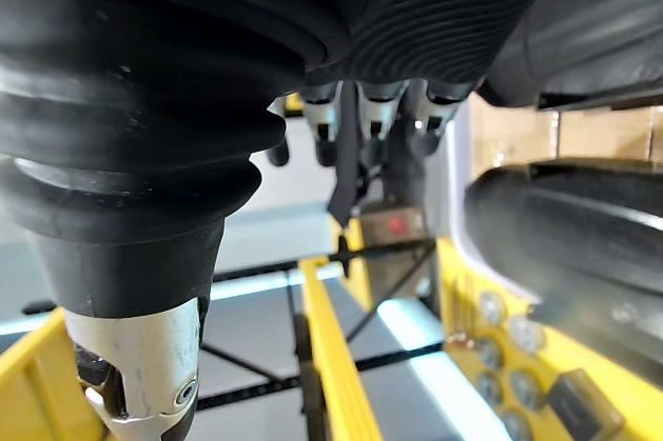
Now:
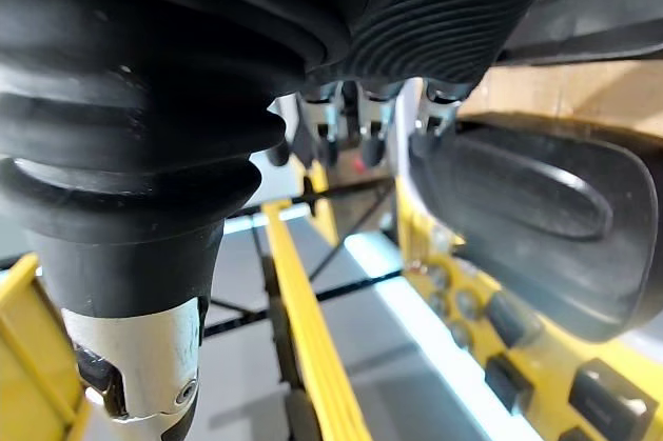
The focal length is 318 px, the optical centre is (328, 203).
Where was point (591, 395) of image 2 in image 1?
out of view
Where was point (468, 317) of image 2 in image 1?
[526, 405]
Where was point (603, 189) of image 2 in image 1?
out of view
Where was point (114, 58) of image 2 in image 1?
on the gripper
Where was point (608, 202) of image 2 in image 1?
out of view
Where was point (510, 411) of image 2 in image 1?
out of view
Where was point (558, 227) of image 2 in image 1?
out of view
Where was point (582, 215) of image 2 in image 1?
out of view
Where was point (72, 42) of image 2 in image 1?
on the gripper
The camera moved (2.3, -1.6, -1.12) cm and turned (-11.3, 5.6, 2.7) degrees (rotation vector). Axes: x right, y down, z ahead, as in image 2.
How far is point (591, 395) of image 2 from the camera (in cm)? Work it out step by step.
Match in image 1: out of view, so can't triangulate
Depth: about 51.5 cm
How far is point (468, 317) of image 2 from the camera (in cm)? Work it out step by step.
Match in image 1: (526, 405)
Lens distortion: small
Without the rotation = (526, 405) rotated by (11.3, -5.6, -2.7) degrees = (476, 311)
Disparity in x = 476 - 468 = 8 px, too small to triangulate
Depth: about 84.0 cm
